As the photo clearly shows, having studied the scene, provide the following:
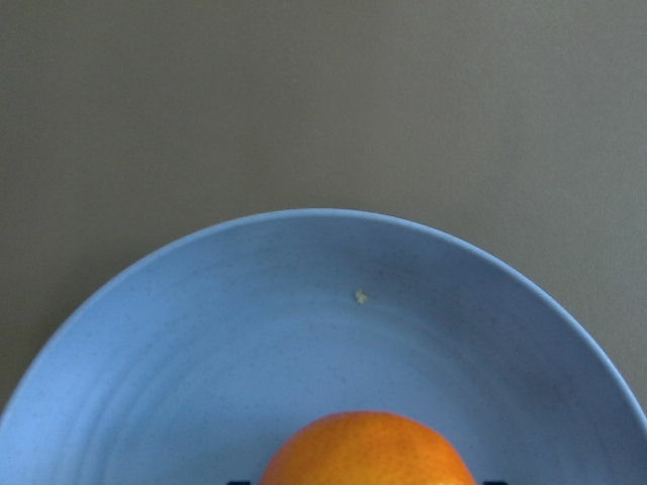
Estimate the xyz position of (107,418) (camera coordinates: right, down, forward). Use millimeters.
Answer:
(-79, 64, 169)

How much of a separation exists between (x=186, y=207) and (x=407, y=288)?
9.7 cm

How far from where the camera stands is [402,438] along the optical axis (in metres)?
0.130

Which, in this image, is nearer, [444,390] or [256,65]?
[444,390]

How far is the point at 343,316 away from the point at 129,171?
0.110 metres

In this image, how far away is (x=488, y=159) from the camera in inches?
7.61

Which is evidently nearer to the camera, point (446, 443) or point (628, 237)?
point (446, 443)

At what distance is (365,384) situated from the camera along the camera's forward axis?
6.99 inches

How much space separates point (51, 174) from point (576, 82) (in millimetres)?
227

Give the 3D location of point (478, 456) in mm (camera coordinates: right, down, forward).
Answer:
(56, 78, 170)

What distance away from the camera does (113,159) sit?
0.659ft

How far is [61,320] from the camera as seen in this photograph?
0.627ft

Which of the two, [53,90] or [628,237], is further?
[53,90]

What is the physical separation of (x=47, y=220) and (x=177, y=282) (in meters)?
0.075

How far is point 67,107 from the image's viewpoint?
20.5cm

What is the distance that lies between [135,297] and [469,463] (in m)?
0.134

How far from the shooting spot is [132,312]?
0.544ft

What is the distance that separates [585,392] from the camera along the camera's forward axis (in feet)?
0.513

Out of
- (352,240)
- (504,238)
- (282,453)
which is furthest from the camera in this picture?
(504,238)

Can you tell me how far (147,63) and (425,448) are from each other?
0.622ft

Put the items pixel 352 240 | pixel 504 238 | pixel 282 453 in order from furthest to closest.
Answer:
pixel 504 238 > pixel 352 240 > pixel 282 453

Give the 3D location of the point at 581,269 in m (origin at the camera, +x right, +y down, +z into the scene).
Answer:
(0.102, 0.011, 0.185)

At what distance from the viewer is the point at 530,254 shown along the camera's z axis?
186 mm
